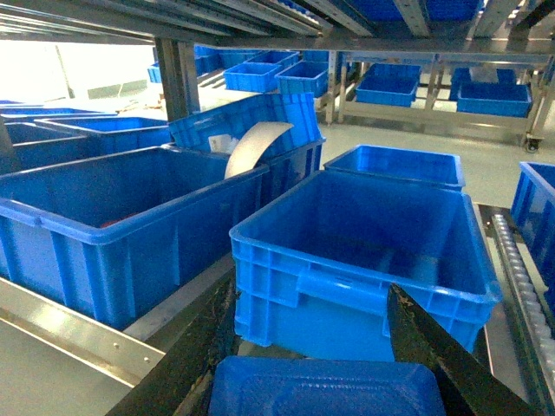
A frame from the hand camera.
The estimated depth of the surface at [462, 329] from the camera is 36.2 cm.
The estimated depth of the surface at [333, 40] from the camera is 101.9 cm.
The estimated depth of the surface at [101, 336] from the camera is 48.8 cm.
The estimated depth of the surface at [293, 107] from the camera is 101.2 cm.
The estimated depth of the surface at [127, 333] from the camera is 47.5 cm.
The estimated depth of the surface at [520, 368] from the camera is 46.1 cm.
